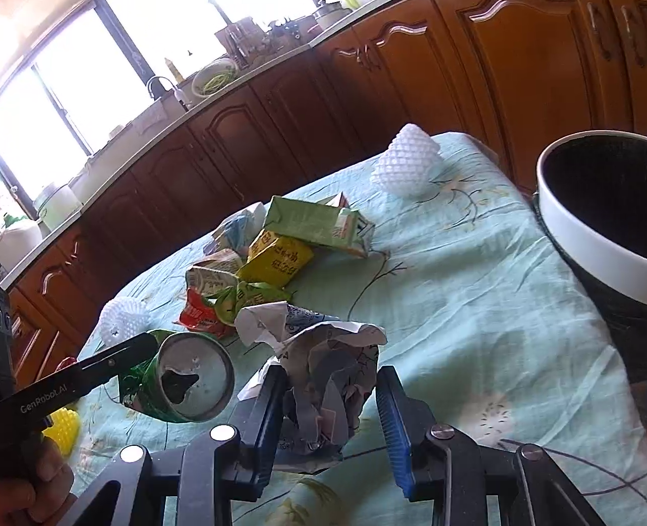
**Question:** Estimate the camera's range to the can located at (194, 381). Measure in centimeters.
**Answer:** 15.9 centimeters

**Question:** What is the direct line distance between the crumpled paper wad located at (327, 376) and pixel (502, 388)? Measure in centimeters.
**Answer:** 9.3 centimeters

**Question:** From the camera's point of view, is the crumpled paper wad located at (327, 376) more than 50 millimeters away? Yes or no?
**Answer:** yes

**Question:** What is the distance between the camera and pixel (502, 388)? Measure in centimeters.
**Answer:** 12.8 centimeters

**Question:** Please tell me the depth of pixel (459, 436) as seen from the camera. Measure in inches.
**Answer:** 2.6 inches

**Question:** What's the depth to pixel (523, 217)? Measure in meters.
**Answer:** 0.202 meters

